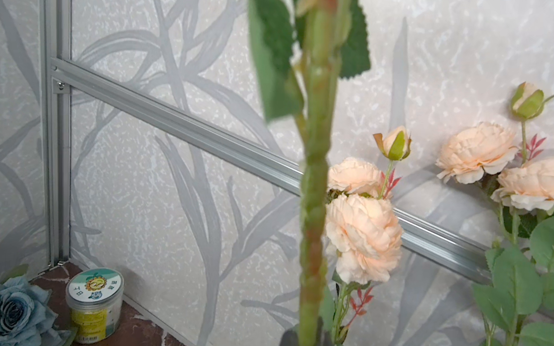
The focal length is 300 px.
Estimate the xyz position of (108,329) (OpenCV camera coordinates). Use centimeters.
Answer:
(-29.5, 25.9, 56.7)

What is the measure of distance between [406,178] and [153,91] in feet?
1.38

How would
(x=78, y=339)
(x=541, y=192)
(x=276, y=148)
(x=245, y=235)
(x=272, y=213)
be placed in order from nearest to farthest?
(x=541, y=192), (x=276, y=148), (x=272, y=213), (x=245, y=235), (x=78, y=339)

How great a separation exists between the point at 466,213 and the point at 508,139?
106 millimetres

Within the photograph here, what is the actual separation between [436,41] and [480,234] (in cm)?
21.7

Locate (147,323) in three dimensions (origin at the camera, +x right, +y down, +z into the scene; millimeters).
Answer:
(-247, 273, 614)

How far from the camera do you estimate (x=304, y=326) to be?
0.08m

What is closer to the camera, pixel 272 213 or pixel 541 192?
pixel 541 192

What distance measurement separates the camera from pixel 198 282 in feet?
1.90

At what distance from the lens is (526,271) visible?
236mm

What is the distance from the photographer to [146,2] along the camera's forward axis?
49.1 centimetres

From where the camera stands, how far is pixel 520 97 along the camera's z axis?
0.28 m

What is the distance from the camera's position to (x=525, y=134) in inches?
11.18

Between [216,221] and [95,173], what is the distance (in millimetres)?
291

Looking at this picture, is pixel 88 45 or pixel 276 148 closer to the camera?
pixel 276 148

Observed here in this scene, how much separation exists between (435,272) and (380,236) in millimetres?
207

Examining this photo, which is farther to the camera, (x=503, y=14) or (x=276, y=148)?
(x=276, y=148)

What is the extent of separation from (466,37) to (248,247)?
408mm

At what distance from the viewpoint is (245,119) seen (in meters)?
0.46

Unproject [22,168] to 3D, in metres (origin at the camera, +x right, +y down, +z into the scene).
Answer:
(-0.480, -0.009, 0.624)

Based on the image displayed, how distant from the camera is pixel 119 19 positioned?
0.52 m

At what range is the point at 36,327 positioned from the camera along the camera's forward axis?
17.32 inches

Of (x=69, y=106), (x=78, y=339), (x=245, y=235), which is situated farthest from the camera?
(x=69, y=106)
